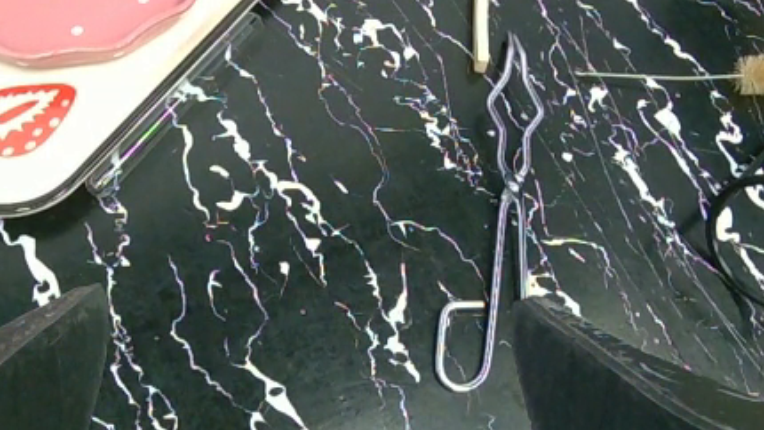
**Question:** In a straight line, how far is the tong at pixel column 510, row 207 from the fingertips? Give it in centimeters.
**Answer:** 27.8 cm

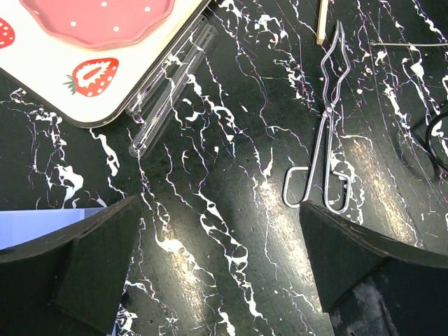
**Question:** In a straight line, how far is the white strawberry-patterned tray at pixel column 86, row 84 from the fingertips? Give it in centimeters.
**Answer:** 26.7 cm

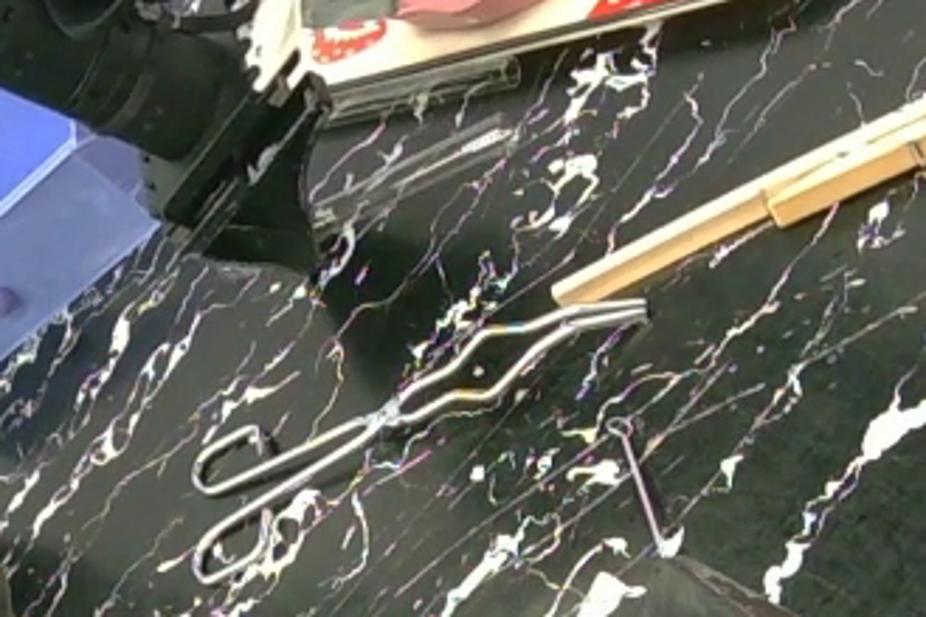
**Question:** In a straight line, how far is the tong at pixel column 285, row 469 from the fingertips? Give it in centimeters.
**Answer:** 36.5 cm

